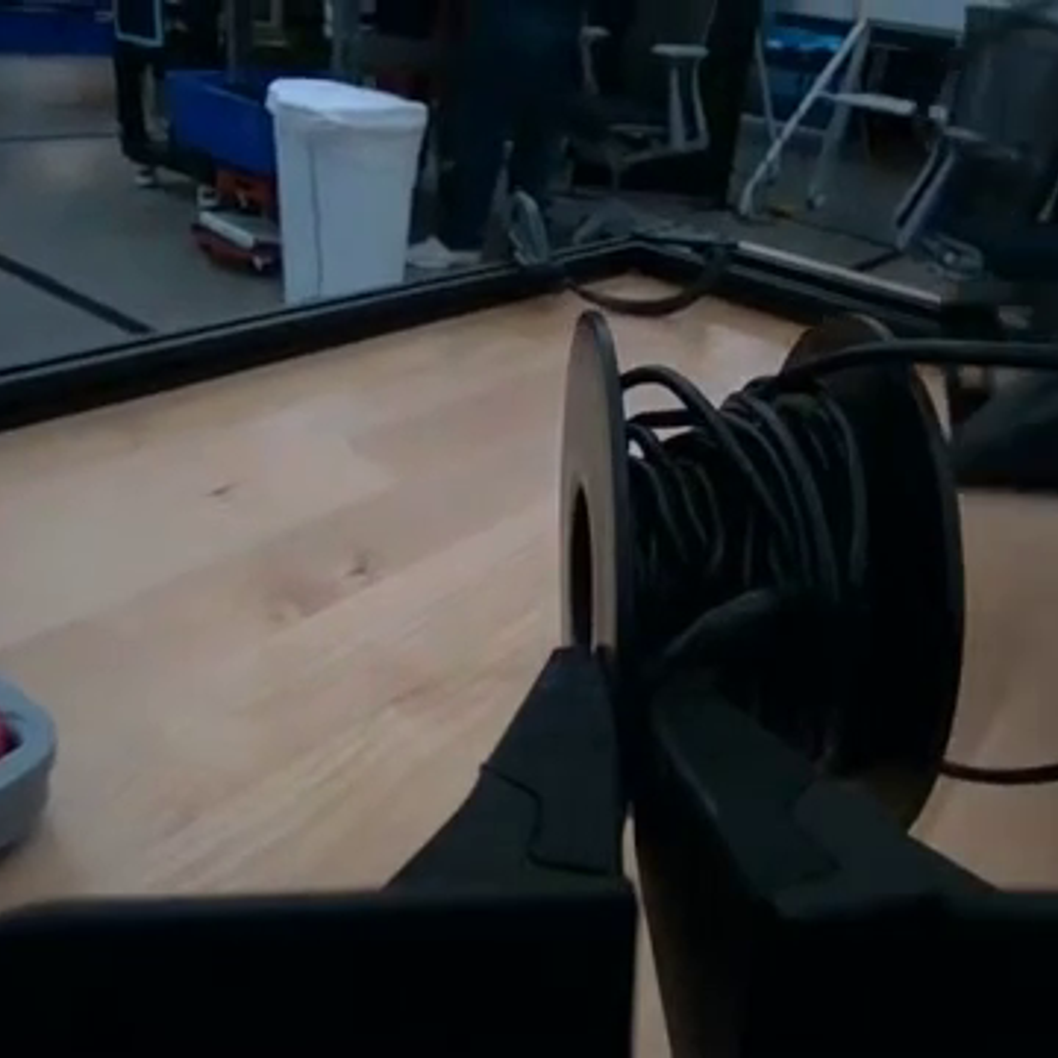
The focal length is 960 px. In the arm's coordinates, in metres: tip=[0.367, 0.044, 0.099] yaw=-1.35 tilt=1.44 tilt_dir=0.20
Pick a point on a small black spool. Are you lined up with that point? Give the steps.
Small black spool: pixel (759, 545)
Going straight down, the gripper lands at: (635, 703)
Offset right in the picture: about 0.014 m
Offset up in the picture: about 0.017 m
Picture right, in the arm's axes = (cos(yaw), sin(yaw)) = (cos(-1.35), sin(-1.35)) = (0.219, -0.976)
Picture up, in the arm's axes = (-sin(yaw), cos(yaw)) = (0.976, 0.219)
Move = offset right * picture right + offset up * picture up = 0.014 * (0.219, -0.976) + 0.017 * (0.976, 0.219) = (0.020, -0.010) m
Goal = tip + move = (0.367, 0.044) + (0.020, -0.010) = (0.387, 0.034) m
Length of the move = sqrt(0.020^2 + (-0.010)^2) = 0.022 m
Lined up (within 0.02 m)? 0.022 >= 0.02, so no
